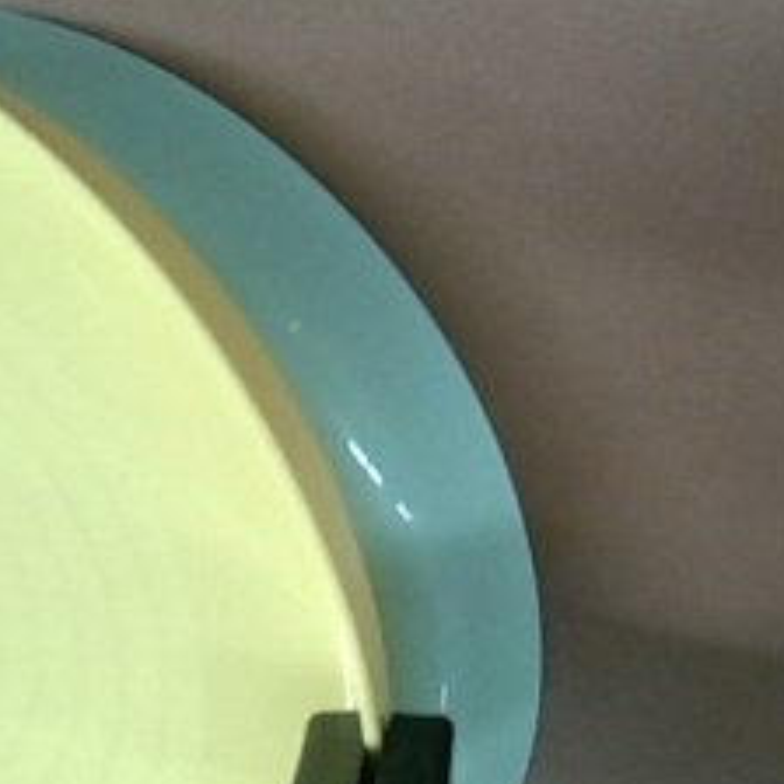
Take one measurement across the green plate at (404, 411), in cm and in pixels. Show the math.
Real span ≈ 11.7 cm
Opposite edges: (37, 17), (538, 704)
Span in the image = √((538 - 37)² + (704 - 17)²) = 850 px
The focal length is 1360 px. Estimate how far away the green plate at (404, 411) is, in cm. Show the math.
Distance from the camera = focal length · real span / span in the image = 1360 · 11.7 / 850 = 18.7 cm
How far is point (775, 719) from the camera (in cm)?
18.6
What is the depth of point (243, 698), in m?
0.172
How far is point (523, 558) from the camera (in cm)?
18.5
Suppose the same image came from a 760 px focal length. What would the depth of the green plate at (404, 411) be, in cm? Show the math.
Distance from the camera = focal length · real span / span in the image = 760 · 11.7 / 850 = 10.5 cm
